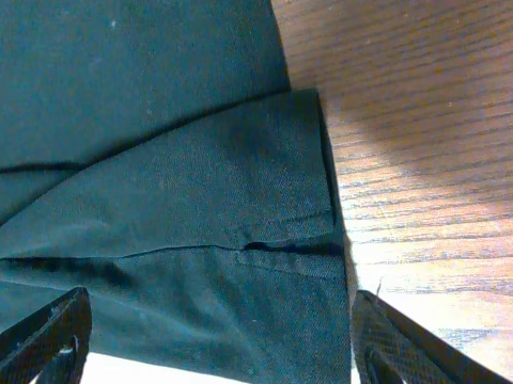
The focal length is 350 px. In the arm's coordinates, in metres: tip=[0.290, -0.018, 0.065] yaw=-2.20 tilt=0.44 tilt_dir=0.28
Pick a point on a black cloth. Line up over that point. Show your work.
Black cloth: at (86, 172)
Spot straight below the gripper: (278, 237)
Error right in the picture ~ -0.111 m
Error up in the picture ~ 0.027 m
Picture right, in the arm's axes = (cos(yaw), sin(yaw)) = (cos(-2.20), sin(-2.20)) = (-0.589, -0.808)
Picture up, in the arm's axes = (-sin(yaw), cos(yaw)) = (0.808, -0.589)
Move = error right * picture right + error up * picture up = -0.111 * (-0.589, -0.808) + 0.027 * (0.808, -0.589) = (0.087, 0.074) m
Target = tip + move = (0.290, -0.018) + (0.087, 0.074) = (0.377, 0.056) m
Distance to move = sqrt(0.087**2 + 0.074**2) = 0.114 m
Already lined up (within 0.02 m)? 0.114 >= 0.02, so no
